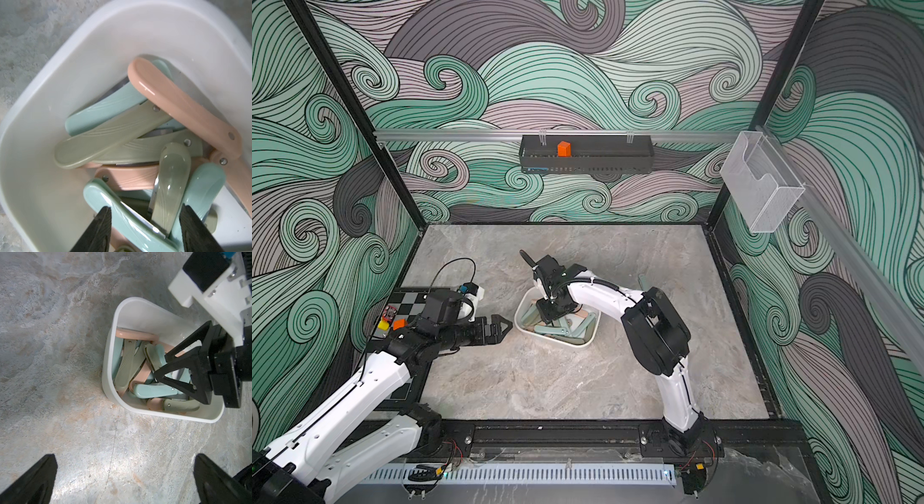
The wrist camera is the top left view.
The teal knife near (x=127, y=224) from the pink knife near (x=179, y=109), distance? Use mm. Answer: 95 mm
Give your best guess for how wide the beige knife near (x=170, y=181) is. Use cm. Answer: 2.3 cm
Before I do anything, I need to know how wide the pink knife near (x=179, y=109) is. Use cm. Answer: 1.9 cm
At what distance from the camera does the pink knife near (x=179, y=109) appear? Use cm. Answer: 10.5 cm
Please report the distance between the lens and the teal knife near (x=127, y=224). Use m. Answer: 0.120 m
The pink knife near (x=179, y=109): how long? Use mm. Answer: 99 mm
